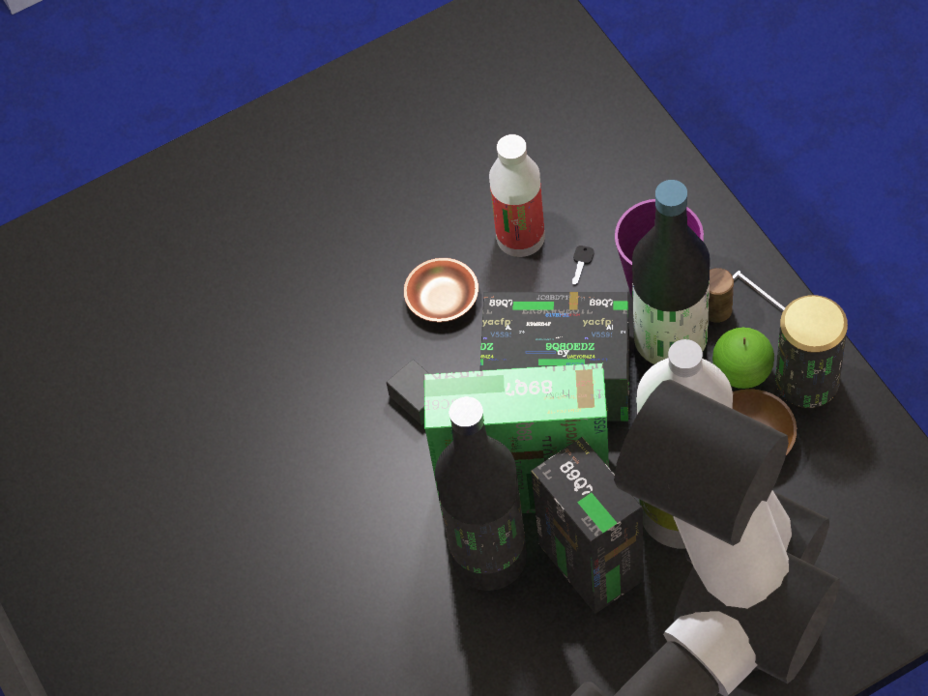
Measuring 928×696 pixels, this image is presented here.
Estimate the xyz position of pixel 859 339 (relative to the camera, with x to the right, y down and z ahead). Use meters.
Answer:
(0.571, -0.012, 3.159)

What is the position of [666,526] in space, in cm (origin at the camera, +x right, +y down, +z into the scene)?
(19.9, 17.6, 215.9)

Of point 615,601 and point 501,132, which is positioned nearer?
point 615,601

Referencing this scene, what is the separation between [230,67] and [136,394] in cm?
127.1

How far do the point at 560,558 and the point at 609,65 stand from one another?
25.15 inches

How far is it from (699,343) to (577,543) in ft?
0.939

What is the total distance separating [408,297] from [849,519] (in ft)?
1.717

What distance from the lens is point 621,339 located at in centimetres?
222.0

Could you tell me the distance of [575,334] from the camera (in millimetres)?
2227

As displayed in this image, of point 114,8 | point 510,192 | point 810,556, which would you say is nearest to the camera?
point 810,556

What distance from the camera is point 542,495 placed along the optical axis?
6.829 ft

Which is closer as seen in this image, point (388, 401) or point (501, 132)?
point (388, 401)

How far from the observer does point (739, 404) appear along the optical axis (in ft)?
7.415

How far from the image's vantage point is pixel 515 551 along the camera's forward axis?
2.144m

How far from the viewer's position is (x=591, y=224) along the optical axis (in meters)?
2.400

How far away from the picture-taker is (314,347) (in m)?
2.348

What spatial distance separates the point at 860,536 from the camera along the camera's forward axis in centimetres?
218.6
